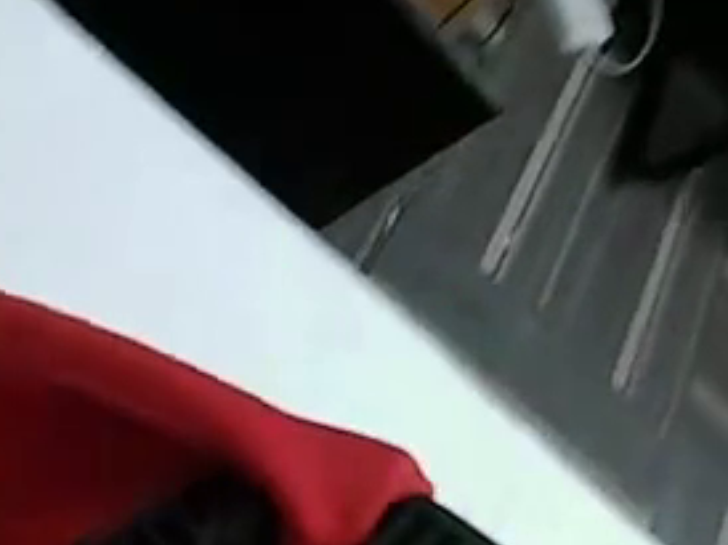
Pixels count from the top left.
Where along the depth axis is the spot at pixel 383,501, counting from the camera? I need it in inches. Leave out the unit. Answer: 5
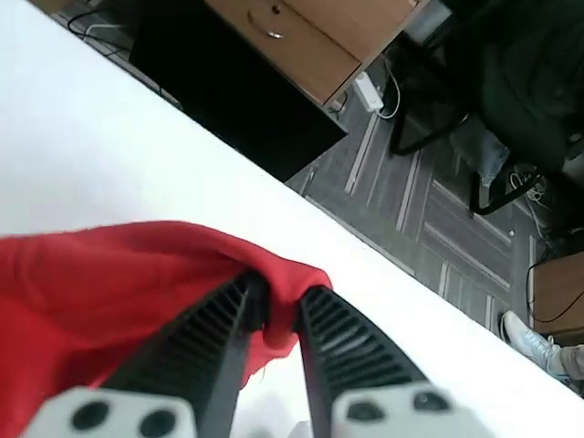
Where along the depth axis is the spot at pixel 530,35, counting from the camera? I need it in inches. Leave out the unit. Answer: 56
